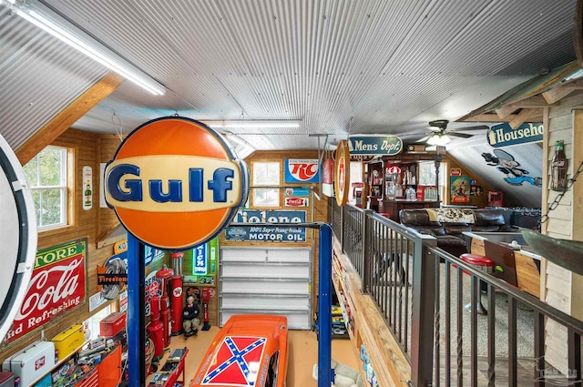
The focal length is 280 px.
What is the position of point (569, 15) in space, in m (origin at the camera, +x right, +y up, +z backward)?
(1.98, 1.27, -2.01)

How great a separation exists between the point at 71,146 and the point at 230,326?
5.32 metres

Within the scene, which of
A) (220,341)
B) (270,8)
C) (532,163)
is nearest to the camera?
(270,8)

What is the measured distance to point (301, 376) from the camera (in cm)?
740

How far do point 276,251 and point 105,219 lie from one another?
532 centimetres

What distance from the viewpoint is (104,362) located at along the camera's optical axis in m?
5.52

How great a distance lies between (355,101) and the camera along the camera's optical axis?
4.10 metres

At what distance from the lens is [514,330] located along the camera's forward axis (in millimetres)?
1188

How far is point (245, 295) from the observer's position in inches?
385

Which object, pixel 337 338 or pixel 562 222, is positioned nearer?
pixel 562 222

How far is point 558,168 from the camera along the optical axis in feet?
9.35

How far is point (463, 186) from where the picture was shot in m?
10.7

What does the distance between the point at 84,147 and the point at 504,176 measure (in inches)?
459

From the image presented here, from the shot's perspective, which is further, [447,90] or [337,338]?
[337,338]

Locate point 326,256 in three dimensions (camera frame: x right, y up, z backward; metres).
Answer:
(0.30, -0.53, -2.38)

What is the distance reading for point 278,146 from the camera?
8.88 metres

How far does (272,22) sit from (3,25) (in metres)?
1.87

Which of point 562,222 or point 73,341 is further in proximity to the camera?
point 73,341

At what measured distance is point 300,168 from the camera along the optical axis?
9.81 m

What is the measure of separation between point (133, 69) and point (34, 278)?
439 cm

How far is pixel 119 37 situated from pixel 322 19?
164cm

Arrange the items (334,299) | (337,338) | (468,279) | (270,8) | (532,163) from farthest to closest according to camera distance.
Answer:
(334,299)
(337,338)
(532,163)
(468,279)
(270,8)

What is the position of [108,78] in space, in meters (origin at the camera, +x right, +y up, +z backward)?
(-1.82, 1.14, -2.81)
